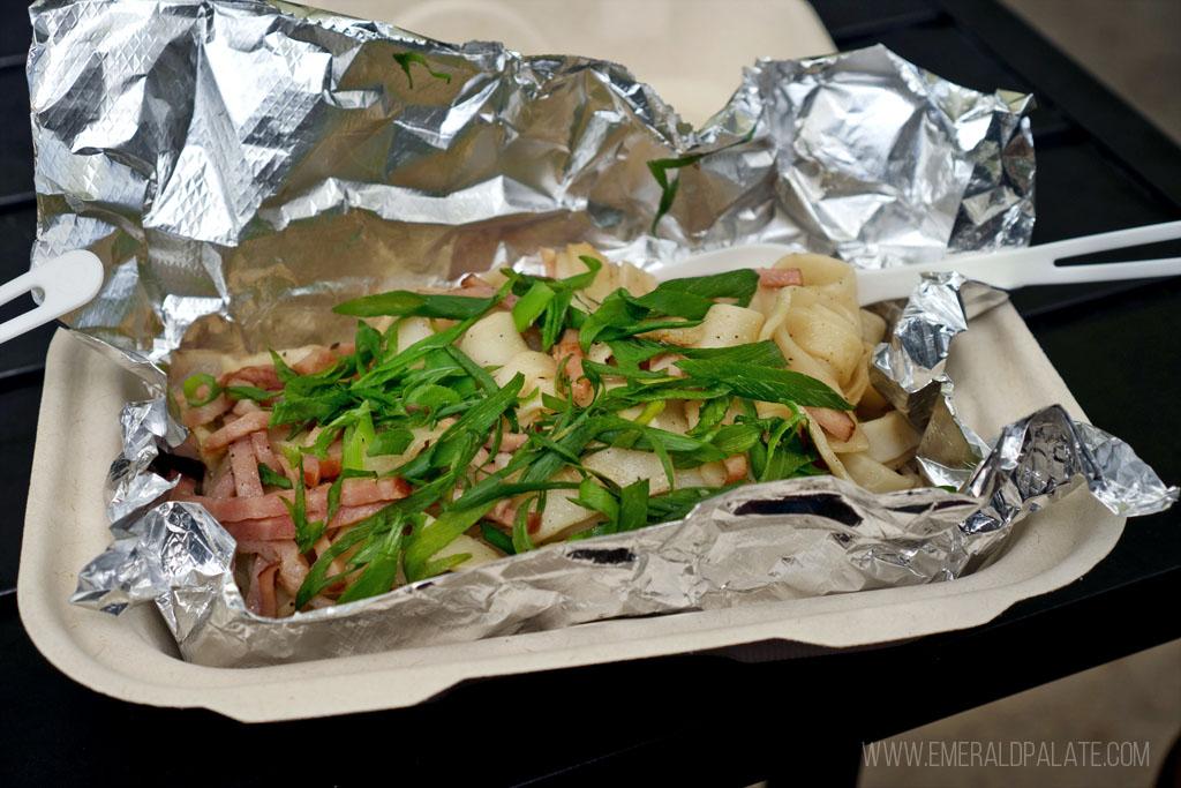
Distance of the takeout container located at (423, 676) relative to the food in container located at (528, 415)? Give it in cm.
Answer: 8.5 cm
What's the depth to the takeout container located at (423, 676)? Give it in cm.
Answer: 32.1 cm
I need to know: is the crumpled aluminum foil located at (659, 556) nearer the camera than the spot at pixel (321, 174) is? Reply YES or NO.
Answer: YES
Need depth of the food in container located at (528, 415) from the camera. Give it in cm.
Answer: 38.9 cm
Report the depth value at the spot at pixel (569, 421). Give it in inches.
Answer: 15.0 in
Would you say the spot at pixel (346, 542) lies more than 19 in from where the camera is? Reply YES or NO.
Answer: NO
